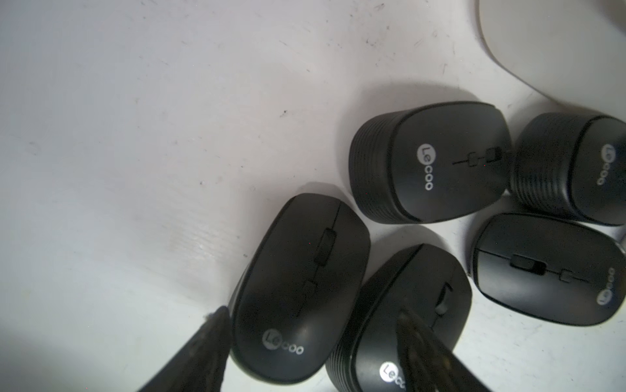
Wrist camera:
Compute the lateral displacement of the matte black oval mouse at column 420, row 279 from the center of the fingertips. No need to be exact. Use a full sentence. Compared with the fingertips, the matte black oval mouse at column 420, row 279 sits off to the side by 6 centimeters right.
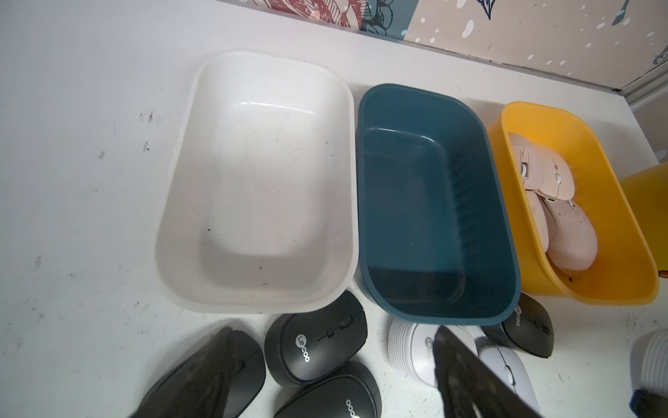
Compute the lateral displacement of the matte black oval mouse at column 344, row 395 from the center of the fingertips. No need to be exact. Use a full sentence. Compared with the fingertips, the matte black oval mouse at column 344, row 395 sits off to the side by 1 centimeter right.
